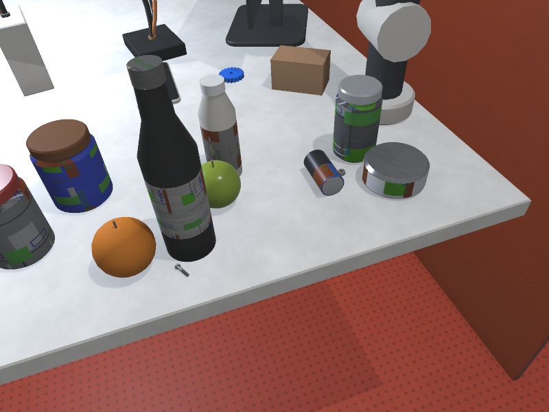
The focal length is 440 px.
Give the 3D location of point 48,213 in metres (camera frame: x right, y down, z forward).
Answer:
(-0.299, 0.010, 0.579)

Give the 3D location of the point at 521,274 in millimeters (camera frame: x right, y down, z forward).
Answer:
(545, 151, 968)

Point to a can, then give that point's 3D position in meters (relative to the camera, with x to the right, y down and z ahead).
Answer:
[395,170], at (0.155, -0.045, 0.559)

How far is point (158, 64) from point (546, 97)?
0.727m

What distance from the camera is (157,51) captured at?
870 mm

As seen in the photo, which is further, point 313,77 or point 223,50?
point 223,50

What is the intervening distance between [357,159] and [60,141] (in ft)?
1.263

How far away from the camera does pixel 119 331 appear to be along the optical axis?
45.1cm

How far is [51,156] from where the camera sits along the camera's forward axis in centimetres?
51.0

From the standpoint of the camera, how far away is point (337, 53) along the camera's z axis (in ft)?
2.889

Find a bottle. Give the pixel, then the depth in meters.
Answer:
(170, 165), 0.414 meters

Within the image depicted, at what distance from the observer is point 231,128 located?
1.832ft

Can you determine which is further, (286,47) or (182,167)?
(286,47)

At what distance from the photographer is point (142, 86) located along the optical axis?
37.1 centimetres

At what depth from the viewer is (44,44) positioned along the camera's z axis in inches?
38.23

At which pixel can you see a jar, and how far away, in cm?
(357, 117), 57.0 cm

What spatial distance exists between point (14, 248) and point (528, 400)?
1.152 meters

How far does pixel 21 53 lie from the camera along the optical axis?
0.762 meters

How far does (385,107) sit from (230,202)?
29.3 centimetres

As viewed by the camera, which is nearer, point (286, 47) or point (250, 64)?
point (286, 47)
